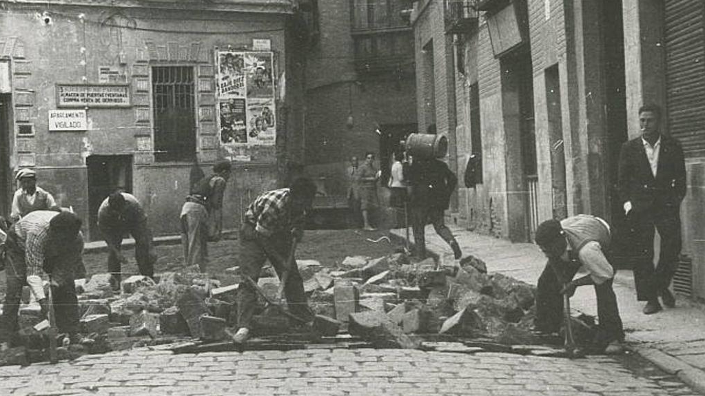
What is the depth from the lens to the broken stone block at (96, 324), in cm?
1028.1
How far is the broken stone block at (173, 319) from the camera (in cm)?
1021.9
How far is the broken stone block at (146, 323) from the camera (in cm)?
1039.1
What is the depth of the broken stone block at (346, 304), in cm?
1061.7
